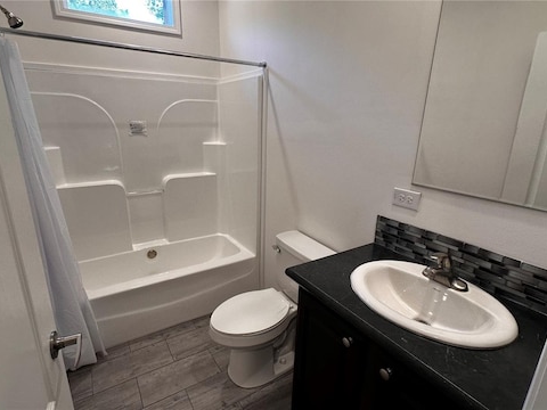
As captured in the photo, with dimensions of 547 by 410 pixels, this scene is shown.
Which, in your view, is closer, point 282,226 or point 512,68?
point 512,68

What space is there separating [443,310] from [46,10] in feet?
9.96

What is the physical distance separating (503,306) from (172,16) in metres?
2.96

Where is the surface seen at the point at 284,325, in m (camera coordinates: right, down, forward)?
(0.06, 0.68, 1.66)

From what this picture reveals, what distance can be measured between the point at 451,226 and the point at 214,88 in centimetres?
234

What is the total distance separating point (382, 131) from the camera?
1407 millimetres

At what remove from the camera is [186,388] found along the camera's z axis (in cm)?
168

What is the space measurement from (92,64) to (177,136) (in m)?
0.83

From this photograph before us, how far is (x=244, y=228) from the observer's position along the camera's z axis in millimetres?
2575

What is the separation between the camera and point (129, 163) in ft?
8.18

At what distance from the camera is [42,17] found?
6.72ft

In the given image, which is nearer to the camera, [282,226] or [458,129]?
[458,129]

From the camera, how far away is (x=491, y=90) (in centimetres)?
105

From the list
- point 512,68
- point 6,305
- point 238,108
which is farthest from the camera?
point 238,108

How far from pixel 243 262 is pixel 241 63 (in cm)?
151

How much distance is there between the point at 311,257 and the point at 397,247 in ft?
1.48

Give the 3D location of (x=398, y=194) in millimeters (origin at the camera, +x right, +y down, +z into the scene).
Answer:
(568, -49, 1372)

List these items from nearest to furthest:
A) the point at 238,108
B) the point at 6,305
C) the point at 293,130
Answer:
the point at 6,305 < the point at 293,130 < the point at 238,108

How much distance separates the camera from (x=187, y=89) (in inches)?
104

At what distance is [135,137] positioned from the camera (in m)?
2.48

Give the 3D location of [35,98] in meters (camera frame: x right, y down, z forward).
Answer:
(-1.72, -0.77, 2.05)

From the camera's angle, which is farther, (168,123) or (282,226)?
(168,123)

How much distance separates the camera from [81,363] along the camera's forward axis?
1.77 metres
